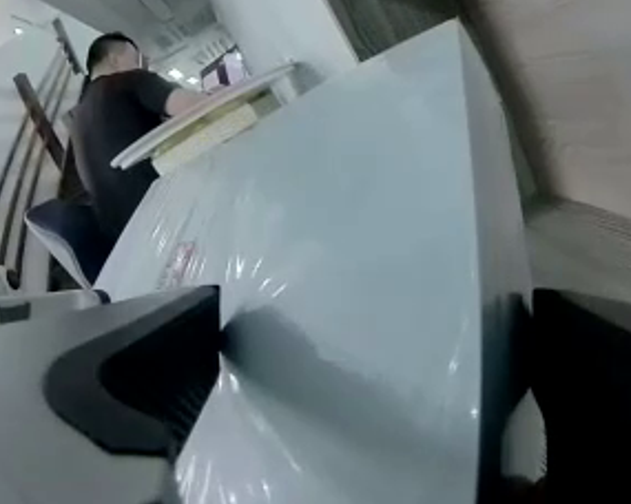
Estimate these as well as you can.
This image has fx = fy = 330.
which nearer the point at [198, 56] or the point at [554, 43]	the point at [554, 43]
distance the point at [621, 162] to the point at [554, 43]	5 inches
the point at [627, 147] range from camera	8 inches
